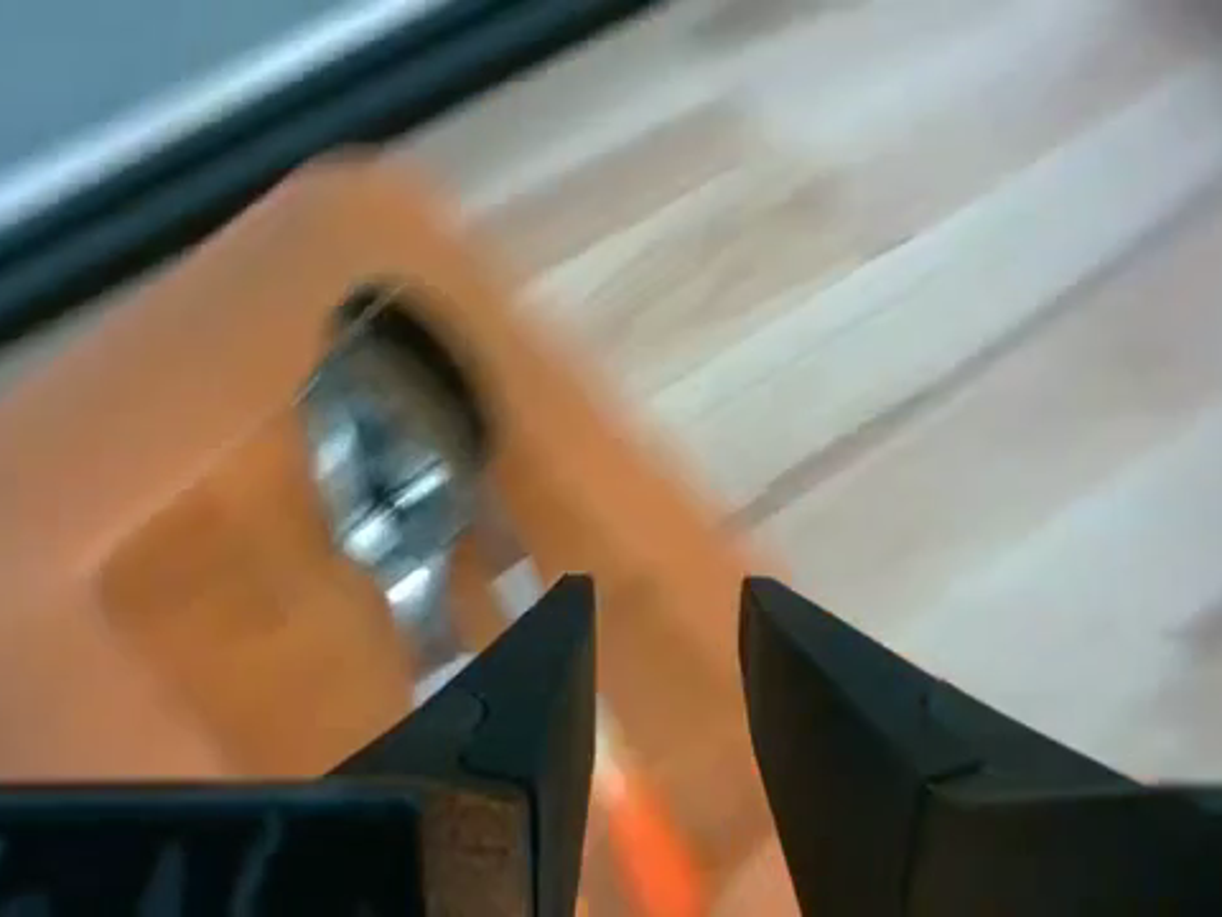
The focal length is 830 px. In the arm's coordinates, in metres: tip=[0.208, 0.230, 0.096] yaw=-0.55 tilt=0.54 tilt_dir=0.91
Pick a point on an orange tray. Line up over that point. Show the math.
Orange tray: pixel (159, 561)
Where the gripper would land: (609, 616)
Offset right in the picture ~ -0.113 m
Offset up in the picture ~ 0.013 m
Picture right, in the arm's axes = (cos(yaw), sin(yaw)) = (cos(-0.55), sin(-0.55)) = (0.853, -0.523)
Picture up, in the arm's axes = (-sin(yaw), cos(yaw)) = (0.523, 0.853)
Move = offset right * picture right + offset up * picture up = -0.113 * (0.853, -0.523) + 0.013 * (0.523, 0.853) = (-0.090, 0.070) m
Target = tip + move = (0.208, 0.230) + (-0.090, 0.070) = (0.118, 0.300) m
Length of the move = sqrt((-0.090)**2 + 0.070**2) = 0.114 m
Lined up already (within 0.02 m)? 0.114 >= 0.02, so no
